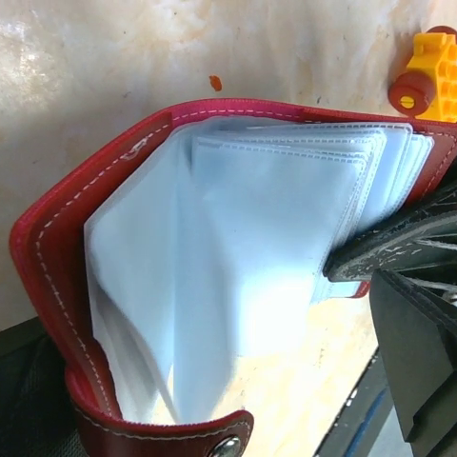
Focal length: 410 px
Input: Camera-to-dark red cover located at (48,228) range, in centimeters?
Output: Estimated at 8.2 cm.
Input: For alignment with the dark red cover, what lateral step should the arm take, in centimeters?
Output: Roughly 4.2 cm left.
